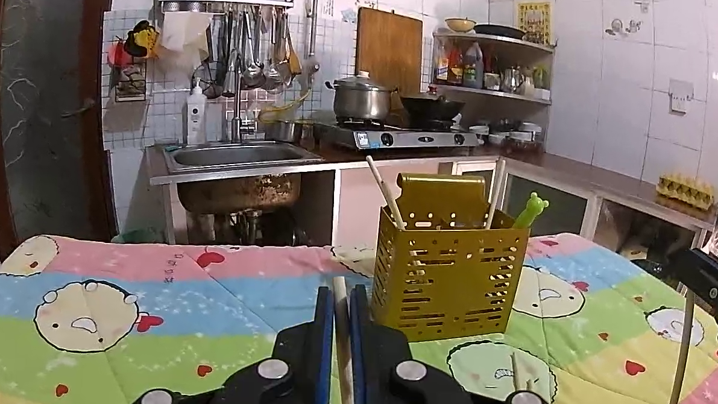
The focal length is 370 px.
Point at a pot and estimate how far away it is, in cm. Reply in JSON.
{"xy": [359, 99], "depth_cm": 146.2}
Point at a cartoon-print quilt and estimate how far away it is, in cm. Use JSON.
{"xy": [77, 327], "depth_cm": 32.2}
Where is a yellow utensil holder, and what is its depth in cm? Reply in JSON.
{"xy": [446, 275], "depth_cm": 36.0}
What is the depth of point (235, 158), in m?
1.323
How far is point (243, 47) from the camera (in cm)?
144.4
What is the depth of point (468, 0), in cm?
208.6
